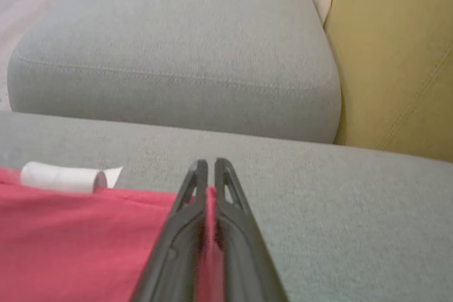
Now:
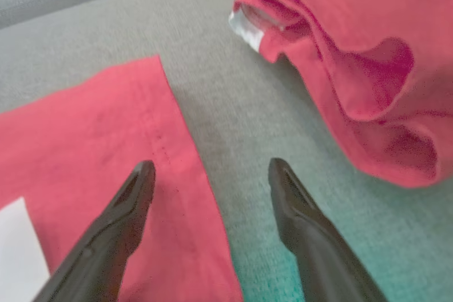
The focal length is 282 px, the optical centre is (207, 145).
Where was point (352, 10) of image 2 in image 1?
out of view
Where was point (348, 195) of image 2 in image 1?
out of view
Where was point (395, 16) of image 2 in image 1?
out of view
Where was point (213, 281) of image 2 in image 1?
out of view
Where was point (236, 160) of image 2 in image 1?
out of view
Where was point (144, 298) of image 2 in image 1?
out of view
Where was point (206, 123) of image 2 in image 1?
out of view
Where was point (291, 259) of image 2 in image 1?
out of view
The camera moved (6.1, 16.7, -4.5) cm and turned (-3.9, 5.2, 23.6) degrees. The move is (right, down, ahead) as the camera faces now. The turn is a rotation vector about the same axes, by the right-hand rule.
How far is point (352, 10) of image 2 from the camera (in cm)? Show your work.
Same point in image 1: out of view, so can't triangulate
Estimated depth ≈ 12.0 cm
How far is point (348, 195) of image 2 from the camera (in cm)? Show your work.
Same point in image 1: out of view, so can't triangulate
Estimated depth ≈ 11.5 cm
